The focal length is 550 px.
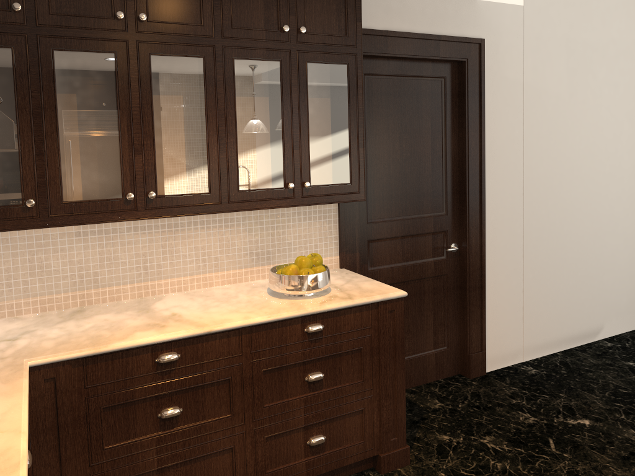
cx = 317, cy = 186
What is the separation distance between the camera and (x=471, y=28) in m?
3.66

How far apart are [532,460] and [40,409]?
2.35 meters

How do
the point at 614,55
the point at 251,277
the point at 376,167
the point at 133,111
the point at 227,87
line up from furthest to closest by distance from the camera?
1. the point at 614,55
2. the point at 376,167
3. the point at 251,277
4. the point at 227,87
5. the point at 133,111

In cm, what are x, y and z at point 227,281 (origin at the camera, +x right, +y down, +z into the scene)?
(-49, 52, 296)

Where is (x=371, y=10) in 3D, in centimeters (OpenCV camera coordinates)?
(32, -106, 329)

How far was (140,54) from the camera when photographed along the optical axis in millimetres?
2401

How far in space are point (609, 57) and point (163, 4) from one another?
355 cm

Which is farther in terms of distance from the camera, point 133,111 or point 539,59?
point 539,59

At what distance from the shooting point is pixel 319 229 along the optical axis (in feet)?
10.5

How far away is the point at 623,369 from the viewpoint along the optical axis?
3881mm

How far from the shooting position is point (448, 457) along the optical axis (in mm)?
2869

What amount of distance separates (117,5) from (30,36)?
373 millimetres

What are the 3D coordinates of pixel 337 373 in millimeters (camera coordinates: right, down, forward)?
(96, 894, 2616)

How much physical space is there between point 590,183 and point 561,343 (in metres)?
1.26

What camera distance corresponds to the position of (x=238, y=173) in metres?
2.64

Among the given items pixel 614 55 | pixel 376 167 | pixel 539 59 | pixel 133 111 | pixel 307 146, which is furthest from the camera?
pixel 614 55

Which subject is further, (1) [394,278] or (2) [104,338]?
(1) [394,278]

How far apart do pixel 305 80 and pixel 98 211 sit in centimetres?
117

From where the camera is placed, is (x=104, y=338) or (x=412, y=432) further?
(x=412, y=432)

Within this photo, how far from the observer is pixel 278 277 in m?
2.65

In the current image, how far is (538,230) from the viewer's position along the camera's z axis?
406cm

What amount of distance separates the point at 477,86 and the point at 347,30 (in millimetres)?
1243

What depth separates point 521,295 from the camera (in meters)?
4.02
